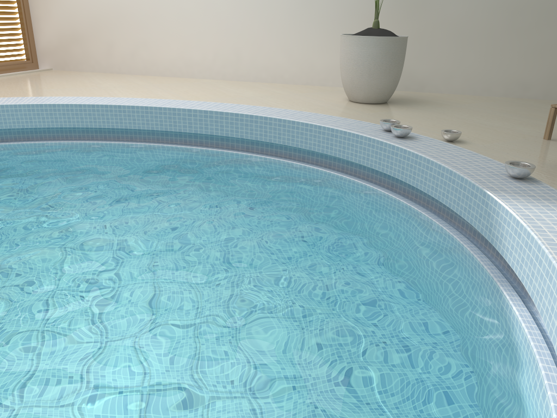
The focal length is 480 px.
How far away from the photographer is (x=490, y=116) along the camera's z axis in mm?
4385

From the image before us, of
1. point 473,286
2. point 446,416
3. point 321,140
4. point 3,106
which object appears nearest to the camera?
point 446,416

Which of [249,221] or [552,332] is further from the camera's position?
[249,221]

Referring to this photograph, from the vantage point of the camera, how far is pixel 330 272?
2.17 meters

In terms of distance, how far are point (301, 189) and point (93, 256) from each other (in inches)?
56.3

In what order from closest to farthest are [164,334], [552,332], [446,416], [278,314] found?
1. [446,416]
2. [552,332]
3. [164,334]
4. [278,314]

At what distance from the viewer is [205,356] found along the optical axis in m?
1.62

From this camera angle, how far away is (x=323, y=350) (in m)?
1.66

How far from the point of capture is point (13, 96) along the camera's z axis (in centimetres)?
481

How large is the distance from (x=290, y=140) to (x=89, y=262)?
1.93m

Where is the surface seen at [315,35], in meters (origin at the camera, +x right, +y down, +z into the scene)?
(0.45, -2.09, 5.80)

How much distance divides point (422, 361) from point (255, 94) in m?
4.07

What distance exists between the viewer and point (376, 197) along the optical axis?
10.1ft

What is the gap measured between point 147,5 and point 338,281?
5.44 meters

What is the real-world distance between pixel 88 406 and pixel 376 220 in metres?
1.80

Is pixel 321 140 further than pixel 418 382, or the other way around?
pixel 321 140

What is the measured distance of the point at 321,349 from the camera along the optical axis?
1669mm

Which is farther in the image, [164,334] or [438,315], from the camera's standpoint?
[438,315]

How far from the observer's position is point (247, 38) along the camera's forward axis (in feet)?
19.8

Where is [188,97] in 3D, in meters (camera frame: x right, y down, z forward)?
(-0.93, -1.14, 4.96)

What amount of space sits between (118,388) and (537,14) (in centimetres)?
552

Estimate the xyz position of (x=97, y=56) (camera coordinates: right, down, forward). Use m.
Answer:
(-2.52, -2.12, 6.69)

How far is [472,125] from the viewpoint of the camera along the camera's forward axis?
13.1 ft
